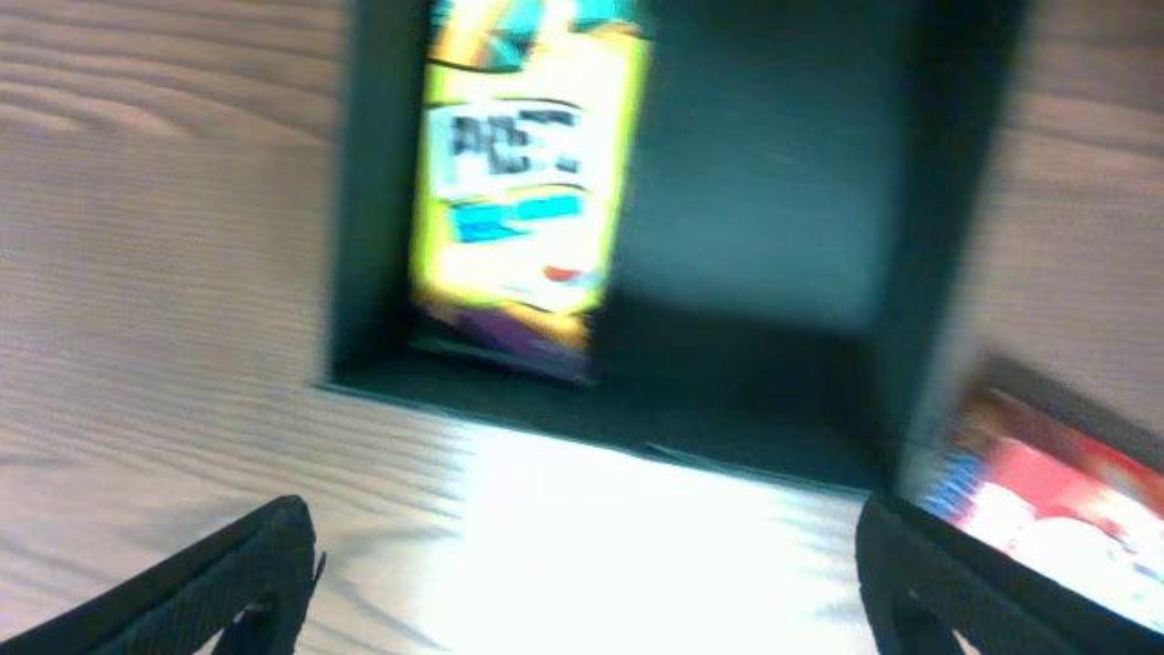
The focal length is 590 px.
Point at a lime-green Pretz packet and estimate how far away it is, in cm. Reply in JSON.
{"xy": [535, 71], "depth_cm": 21.7}
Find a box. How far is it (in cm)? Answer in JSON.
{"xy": [822, 100], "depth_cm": 23.0}
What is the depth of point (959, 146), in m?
0.186
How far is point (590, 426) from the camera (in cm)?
20.2
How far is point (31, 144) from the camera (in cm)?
30.1
